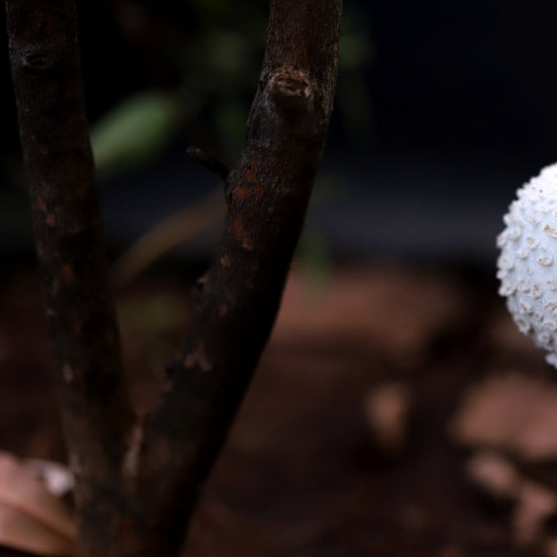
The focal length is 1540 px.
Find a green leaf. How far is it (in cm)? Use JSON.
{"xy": [134, 132], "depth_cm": 36.2}
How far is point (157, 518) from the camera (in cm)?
28.1
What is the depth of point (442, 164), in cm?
43.5
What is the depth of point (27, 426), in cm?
37.8
